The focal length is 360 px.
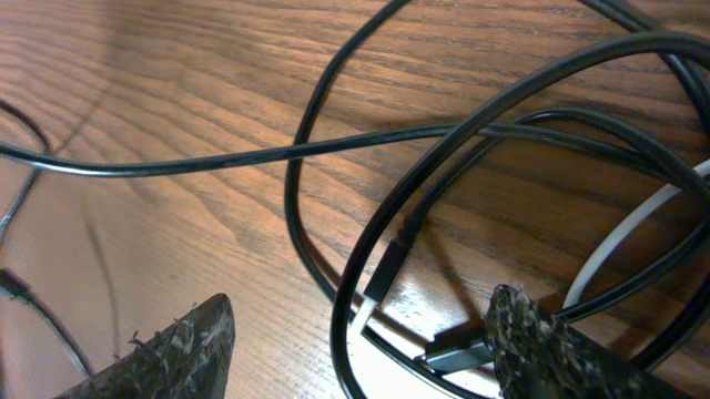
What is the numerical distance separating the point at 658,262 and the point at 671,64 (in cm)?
5.4

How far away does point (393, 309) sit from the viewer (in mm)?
136

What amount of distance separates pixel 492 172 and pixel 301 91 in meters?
0.088

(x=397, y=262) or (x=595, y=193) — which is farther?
(x=397, y=262)

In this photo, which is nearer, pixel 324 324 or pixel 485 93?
pixel 485 93

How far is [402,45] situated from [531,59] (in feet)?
0.152

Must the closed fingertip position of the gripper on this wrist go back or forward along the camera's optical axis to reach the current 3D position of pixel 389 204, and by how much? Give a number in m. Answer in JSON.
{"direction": "forward", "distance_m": 0.039}

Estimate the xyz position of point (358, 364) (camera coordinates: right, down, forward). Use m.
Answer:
(0.003, 0.066, 0.142)

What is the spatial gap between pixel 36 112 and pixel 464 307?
1.120 ft

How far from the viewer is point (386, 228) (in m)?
0.138

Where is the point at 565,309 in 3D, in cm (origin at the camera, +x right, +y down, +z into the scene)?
(6.4, 3.4, 10.7)

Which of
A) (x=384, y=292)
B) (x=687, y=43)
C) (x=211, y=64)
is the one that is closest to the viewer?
(x=687, y=43)

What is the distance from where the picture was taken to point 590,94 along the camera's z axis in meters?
0.108

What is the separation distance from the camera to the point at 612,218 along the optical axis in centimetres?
10.4

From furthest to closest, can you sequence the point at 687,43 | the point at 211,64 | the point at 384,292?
1. the point at 211,64
2. the point at 384,292
3. the point at 687,43

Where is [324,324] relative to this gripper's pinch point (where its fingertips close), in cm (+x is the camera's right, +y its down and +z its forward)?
(-1.1, 1.8, 5.5)

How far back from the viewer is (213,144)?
184 mm

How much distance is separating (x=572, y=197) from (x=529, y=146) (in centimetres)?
2.0

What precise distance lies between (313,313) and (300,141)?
0.242 ft

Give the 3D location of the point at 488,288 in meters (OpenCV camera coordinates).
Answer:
(0.046, 0.030, 0.120)

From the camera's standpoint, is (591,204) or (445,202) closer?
(591,204)

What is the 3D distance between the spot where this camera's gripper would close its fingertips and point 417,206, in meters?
0.053

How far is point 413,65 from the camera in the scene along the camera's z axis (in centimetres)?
13.5

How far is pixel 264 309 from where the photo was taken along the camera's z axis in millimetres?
165

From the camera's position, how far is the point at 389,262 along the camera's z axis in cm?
13.3

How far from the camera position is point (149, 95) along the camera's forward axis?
0.691ft

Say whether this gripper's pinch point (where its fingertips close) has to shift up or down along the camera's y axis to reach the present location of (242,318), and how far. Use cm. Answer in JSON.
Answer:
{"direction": "down", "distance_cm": 2.3}
